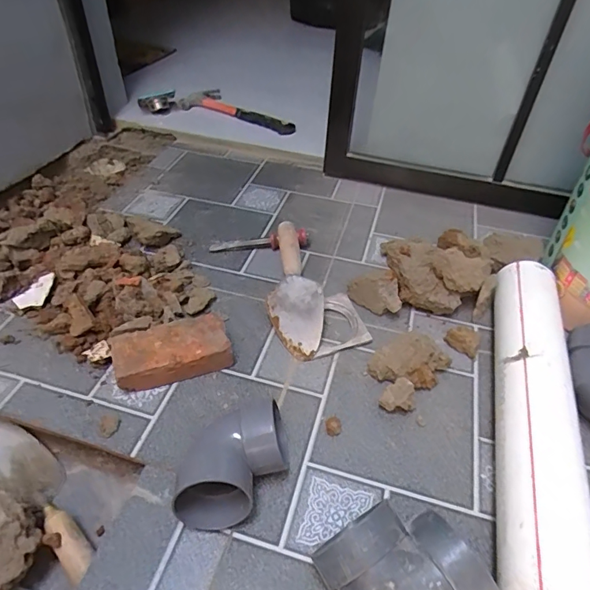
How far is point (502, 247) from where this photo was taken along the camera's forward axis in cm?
81.2

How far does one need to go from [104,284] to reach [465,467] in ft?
1.838

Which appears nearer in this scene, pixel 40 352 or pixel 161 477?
pixel 161 477

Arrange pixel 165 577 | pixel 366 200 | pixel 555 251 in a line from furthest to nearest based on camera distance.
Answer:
pixel 366 200, pixel 555 251, pixel 165 577

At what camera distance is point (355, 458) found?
54.8 centimetres

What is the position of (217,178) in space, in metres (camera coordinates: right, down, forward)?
(-0.177, -0.266, 1.020)

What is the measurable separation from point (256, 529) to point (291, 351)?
247 mm

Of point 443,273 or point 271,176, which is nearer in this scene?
point 443,273

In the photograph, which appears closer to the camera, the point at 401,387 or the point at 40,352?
the point at 401,387

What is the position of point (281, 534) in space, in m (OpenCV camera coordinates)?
(-0.015, 0.260, 0.483)

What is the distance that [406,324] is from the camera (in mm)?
717

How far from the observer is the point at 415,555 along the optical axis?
401 mm

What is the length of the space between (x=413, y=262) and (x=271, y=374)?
0.289 meters

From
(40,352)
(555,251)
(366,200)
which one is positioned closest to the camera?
(40,352)

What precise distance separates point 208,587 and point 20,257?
26.19 inches

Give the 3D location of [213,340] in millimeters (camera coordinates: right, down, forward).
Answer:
(-113, 63, 616)

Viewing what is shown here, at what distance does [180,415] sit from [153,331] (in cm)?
12.7

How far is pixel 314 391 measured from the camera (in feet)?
2.028

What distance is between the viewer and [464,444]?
57.1cm

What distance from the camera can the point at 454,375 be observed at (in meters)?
0.642

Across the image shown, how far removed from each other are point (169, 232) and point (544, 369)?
0.651m

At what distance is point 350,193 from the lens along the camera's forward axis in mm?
1015

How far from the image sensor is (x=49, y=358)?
63.8 centimetres
